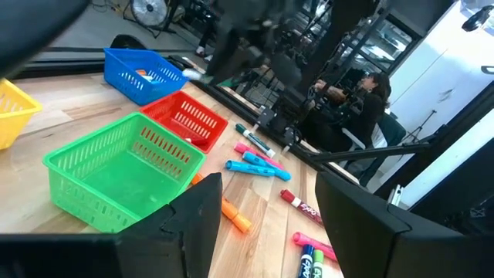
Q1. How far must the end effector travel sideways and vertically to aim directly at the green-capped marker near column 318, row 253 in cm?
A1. Right 9.8 cm and down 24.1 cm

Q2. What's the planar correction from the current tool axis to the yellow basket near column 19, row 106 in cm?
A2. Left 24.0 cm and up 0.3 cm

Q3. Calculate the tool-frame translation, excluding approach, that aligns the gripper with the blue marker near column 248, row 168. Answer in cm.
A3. Left 1.2 cm and down 15.8 cm

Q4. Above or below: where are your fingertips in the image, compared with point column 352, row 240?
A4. Above

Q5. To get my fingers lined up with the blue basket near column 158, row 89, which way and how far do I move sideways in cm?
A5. Left 18.0 cm

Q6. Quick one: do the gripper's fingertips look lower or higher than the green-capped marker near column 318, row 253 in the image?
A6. Higher

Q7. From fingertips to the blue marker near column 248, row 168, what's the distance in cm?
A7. 37.3 cm

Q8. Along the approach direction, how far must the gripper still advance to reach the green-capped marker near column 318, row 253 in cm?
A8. 20.9 cm

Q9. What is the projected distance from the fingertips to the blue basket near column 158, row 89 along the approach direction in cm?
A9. 37.6 cm

